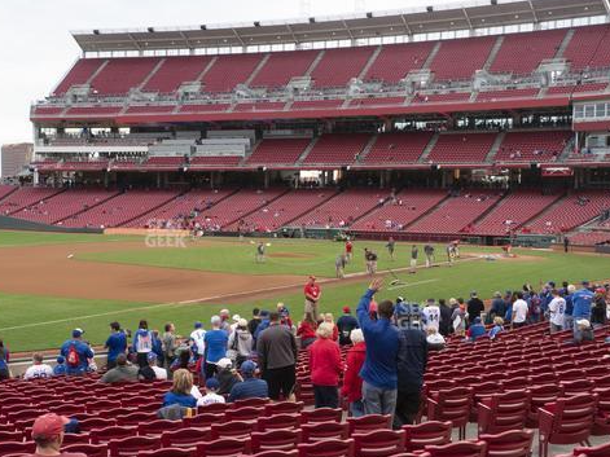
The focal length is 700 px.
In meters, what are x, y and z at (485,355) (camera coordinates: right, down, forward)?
(3.85, 2.72, 14.95)

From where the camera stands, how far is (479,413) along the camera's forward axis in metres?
9.37

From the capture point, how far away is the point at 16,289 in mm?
34246

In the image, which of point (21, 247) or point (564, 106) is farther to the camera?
point (564, 106)

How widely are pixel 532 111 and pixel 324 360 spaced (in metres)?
69.4

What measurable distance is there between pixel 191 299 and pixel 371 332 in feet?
75.4

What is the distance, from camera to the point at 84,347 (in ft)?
56.4

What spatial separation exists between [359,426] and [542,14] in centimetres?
7801

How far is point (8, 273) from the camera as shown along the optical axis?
39881 millimetres

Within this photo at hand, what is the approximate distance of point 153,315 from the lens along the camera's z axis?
2788cm

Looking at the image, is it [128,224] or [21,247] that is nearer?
[21,247]

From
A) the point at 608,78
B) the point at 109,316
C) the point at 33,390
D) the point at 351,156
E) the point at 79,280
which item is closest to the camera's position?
the point at 33,390

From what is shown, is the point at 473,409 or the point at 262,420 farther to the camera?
the point at 473,409

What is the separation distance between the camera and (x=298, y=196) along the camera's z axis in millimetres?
78091

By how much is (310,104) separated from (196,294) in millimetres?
50848

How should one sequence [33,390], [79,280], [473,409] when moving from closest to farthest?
[473,409] < [33,390] < [79,280]

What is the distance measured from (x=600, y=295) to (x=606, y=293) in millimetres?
6277

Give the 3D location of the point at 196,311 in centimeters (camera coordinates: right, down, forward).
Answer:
(-443, 338, 2836)

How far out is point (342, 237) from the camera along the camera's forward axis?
62.9m

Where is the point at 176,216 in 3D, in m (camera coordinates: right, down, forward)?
(-13.97, -1.25, 76.22)

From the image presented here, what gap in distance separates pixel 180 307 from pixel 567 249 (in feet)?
112

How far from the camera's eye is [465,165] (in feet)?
230

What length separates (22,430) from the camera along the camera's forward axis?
9.04m
